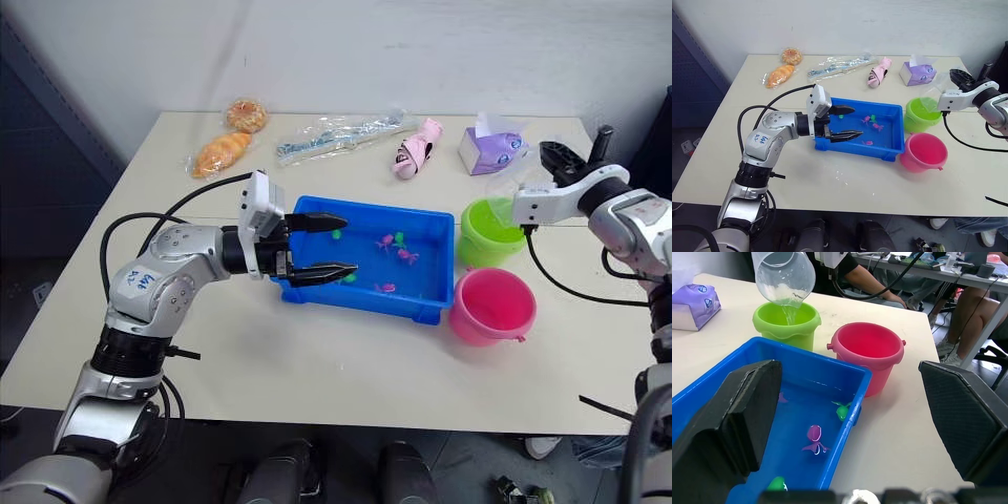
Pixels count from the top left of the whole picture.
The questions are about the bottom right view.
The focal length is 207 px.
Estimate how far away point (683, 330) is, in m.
0.462
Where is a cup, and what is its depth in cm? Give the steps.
Pixel: (785, 275)
Endpoints: (755, 279), (815, 279)
Size in pixels = 815 - 755 = 60 px
Real size: about 9.3 cm
Distance = focal length * real size / size in pixels = 207 * 9.3 / 60 = 32.1 cm
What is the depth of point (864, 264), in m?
1.035
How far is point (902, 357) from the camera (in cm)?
31.0
